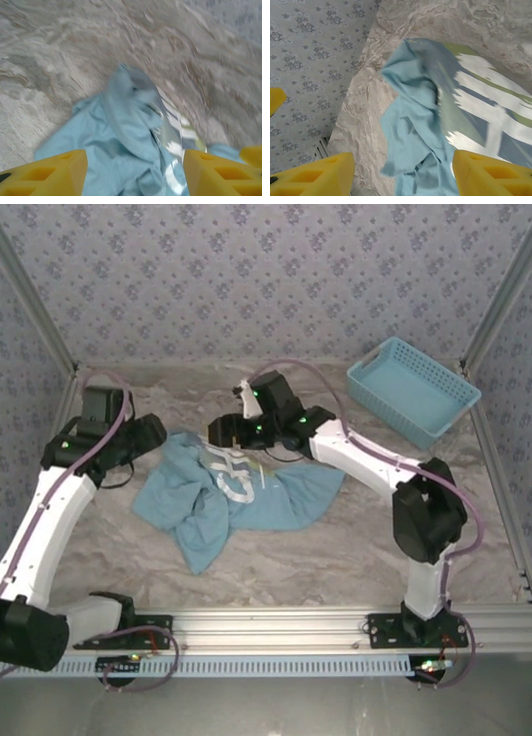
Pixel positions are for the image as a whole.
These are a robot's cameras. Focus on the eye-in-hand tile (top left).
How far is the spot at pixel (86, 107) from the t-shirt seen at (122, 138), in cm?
Estimated: 10.0 cm.
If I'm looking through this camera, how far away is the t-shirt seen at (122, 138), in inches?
The camera is 10.0 in from the t-shirt seen at (122, 138).
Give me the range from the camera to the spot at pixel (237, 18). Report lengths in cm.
The camera is 47.7 cm from the spot at pixel (237, 18).
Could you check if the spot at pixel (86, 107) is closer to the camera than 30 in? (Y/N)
Y
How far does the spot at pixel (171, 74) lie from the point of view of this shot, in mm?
Looks like 392 mm.
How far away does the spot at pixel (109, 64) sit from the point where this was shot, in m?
The camera is 0.343 m from the spot at pixel (109, 64).
